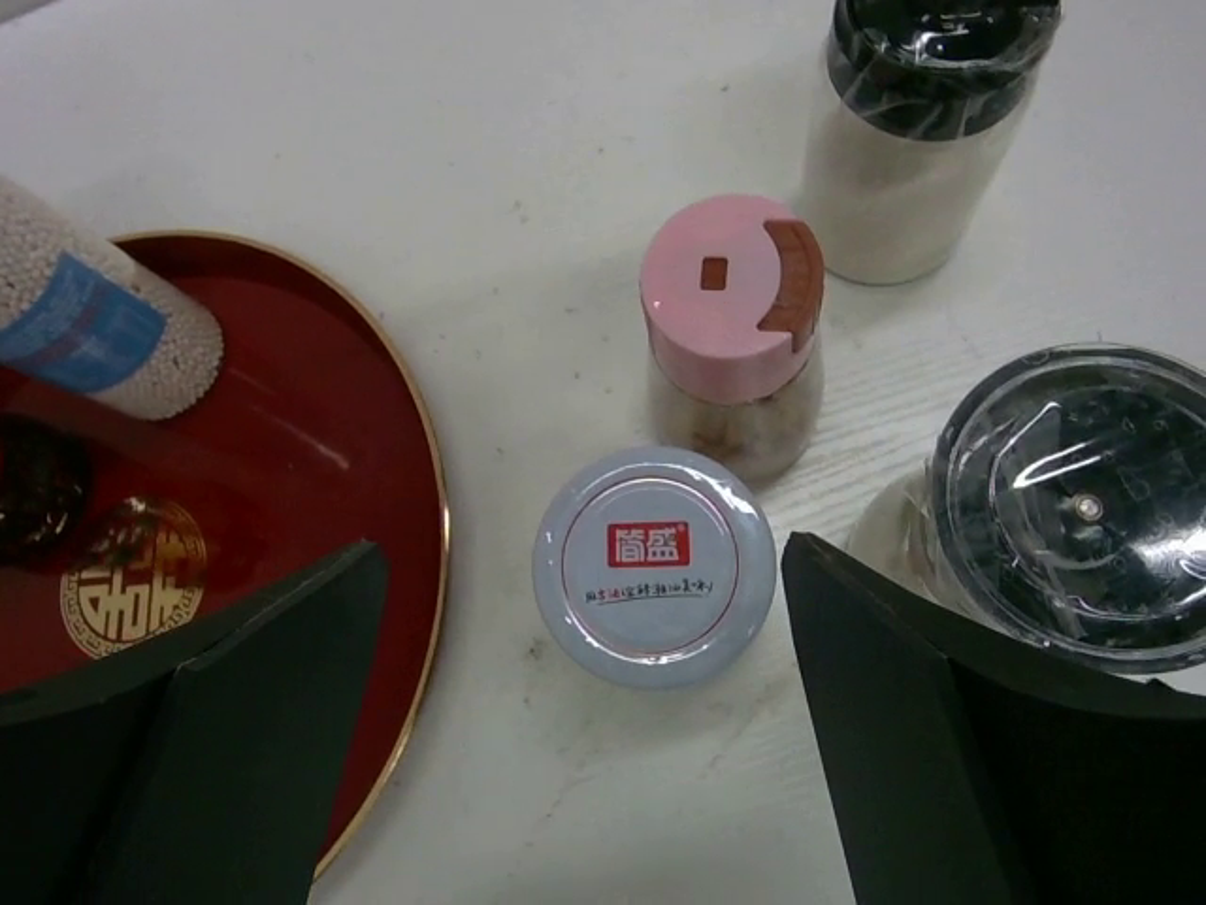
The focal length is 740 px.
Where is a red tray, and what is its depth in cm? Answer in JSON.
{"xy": [308, 453], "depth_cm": 31.1}
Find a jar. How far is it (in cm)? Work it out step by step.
Position in the image: (735, 268)
Edge pixels: (651, 339), (816, 339)
Apparent span = 816 − 651 = 165 px
Physical span ≈ 4.3 cm
Depth = focal length × physical span / apparent span = 740 × 4.3 / 165 = 19.3 cm
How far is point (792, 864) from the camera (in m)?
0.244
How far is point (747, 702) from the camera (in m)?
0.260
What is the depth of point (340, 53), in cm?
37.1
